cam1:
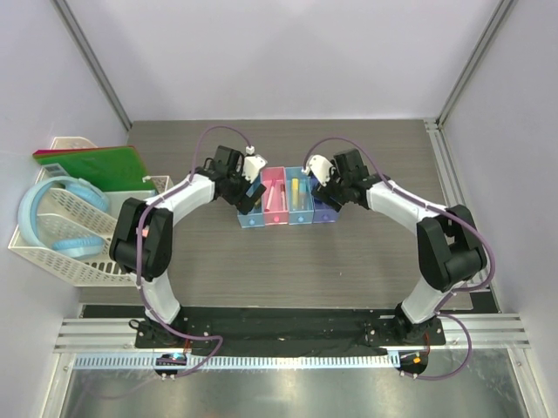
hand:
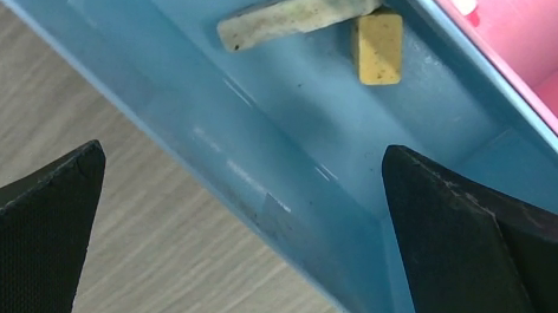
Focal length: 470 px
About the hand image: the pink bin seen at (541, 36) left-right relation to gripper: right
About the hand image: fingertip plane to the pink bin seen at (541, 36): 4.5 cm
